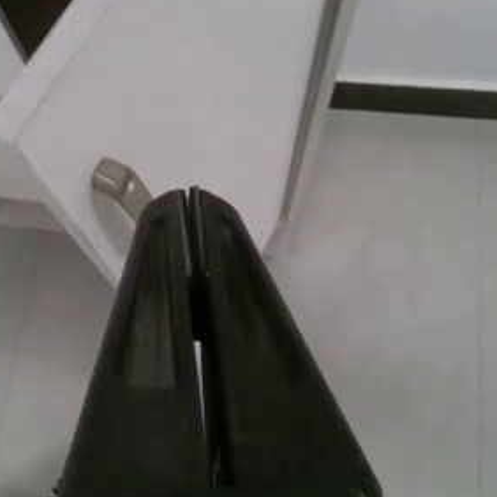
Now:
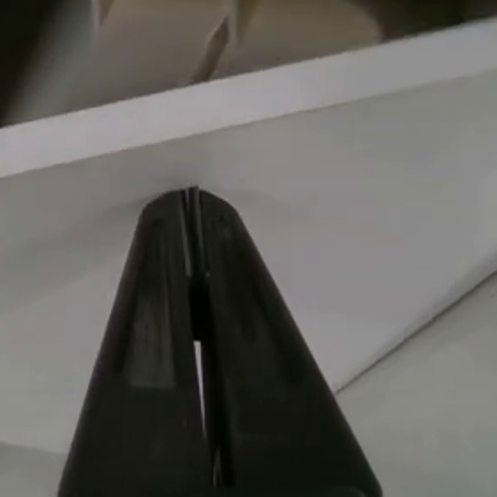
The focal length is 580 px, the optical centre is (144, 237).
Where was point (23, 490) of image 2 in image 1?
[54, 331]
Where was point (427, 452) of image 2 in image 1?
[396, 256]
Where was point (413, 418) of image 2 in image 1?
[383, 231]
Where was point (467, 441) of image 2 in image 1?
[430, 243]
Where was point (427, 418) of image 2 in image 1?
[395, 229]
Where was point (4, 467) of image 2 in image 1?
[35, 315]
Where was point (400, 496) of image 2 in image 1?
[375, 293]
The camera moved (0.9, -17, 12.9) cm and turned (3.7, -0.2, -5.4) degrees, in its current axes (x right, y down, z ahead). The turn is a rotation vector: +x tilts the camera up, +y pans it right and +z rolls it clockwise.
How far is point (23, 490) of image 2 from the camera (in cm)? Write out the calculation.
Match in image 1: (54, 331)
Lens distortion: small
With the camera's turn undone = (54, 331) rotated by (-3.7, 0.2, 5.4) degrees = (45, 361)
Shift in y = 361 - 490 = -129 px
Pixels from centre = 361 - 237 = 124 px
Depth = (focal length × move down - pixels from centre × move ahead) / shift = (580 × (-17) - 124 × 12.9) / (-129) = (-9860 - 1599.6) / (-129) = -11459.6 / (-129) = 88.8 cm
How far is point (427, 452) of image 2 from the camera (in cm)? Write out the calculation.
Match in image 1: (396, 256)
Lens distortion: small
With the camera's turn undone = (396, 256) rotated by (-3.7, 0.2, 5.4) degrees = (395, 318)
Shift in y = 318 - 452 = -134 px
Pixels from centre = 318 - 237 = 81 px
Depth = (focal length × move down - pixels from centre × move ahead) / shift = (580 × (-17) - 81 × 12.9) / (-134) = (-9860 - 1044.9) / (-134) = -10904.9 / (-134) = 81.4 cm
